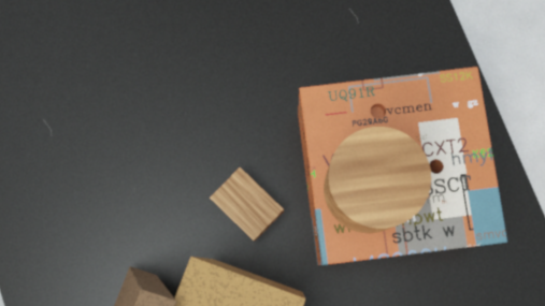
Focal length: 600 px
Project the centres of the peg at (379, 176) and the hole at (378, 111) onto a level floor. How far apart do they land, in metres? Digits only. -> 0.04
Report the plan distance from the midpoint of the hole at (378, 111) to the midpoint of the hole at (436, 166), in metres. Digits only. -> 0.04
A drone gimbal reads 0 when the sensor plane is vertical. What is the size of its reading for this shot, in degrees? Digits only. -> 79
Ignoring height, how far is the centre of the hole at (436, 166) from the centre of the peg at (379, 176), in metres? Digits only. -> 0.04
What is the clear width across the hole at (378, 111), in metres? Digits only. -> 0.01
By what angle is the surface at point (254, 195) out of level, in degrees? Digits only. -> 0
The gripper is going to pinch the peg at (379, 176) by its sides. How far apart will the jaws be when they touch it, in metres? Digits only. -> 0.05
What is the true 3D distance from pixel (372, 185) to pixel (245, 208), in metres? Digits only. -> 0.11
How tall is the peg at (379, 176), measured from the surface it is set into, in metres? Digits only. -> 0.04
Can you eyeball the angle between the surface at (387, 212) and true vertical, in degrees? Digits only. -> 90
